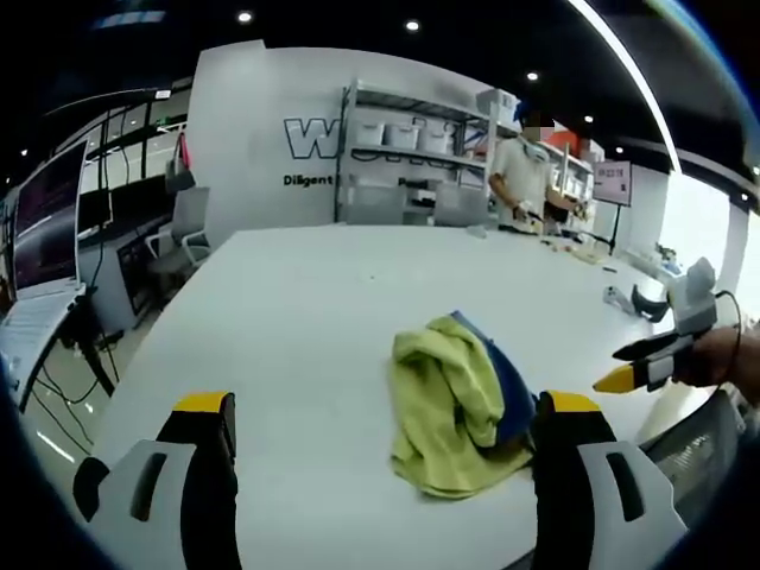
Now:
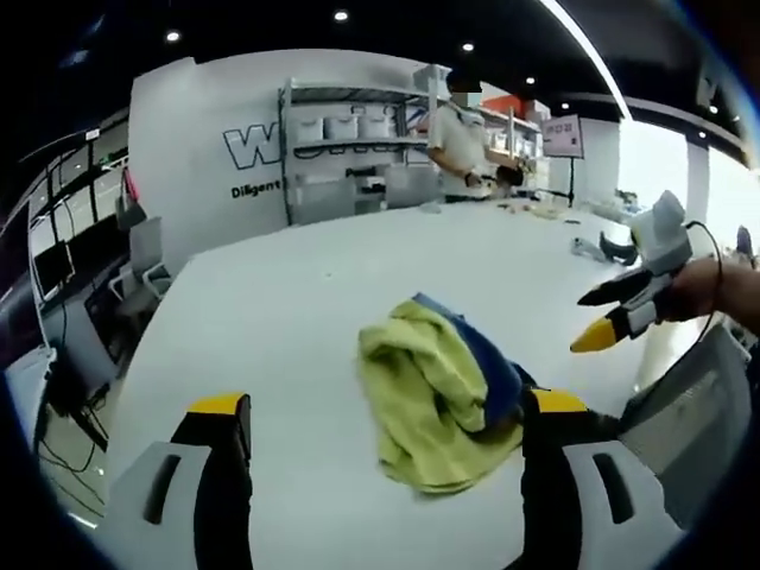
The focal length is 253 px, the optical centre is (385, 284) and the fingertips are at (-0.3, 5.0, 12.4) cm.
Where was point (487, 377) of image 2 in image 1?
[506, 399]
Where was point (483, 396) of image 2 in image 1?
[500, 415]
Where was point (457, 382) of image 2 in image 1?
[479, 398]
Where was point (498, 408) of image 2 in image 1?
[510, 429]
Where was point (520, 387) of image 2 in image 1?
[533, 413]
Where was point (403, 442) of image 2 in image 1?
[417, 443]
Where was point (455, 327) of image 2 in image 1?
[485, 347]
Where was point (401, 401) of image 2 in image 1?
[425, 406]
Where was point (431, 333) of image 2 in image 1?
[463, 348]
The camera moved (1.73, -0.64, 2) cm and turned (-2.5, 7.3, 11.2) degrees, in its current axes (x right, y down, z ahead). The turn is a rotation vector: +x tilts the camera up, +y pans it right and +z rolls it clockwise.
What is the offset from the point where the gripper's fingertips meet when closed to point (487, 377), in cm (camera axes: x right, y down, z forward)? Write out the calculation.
Same point in image 1: (506, 399)
Lens distortion: too large to triangulate
Estimated depth ≈ 23.3 cm
Right of the camera ≈ 10.5 cm
Down from the camera ≈ 9.5 cm
From the fingertips = (right, down, depth) - fingertips = (10.5, 9.5, 23.3) - (-0.3, 5.0, 12.4) = (10.8, 4.5, 10.9) cm
Is that point where the fingertips would close? no
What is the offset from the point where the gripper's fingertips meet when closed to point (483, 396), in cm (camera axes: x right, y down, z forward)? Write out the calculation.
Same point in image 1: (500, 415)
Lens distortion: too large to triangulate
Estimated depth ≈ 21.5 cm
Right of the camera ≈ 9.5 cm
Down from the camera ≈ 10.8 cm
From the fingertips = (right, down, depth) - fingertips = (9.5, 10.8, 21.5) - (-0.3, 5.0, 12.4) = (9.8, 5.8, 9.1) cm
Is that point where the fingertips would close? no
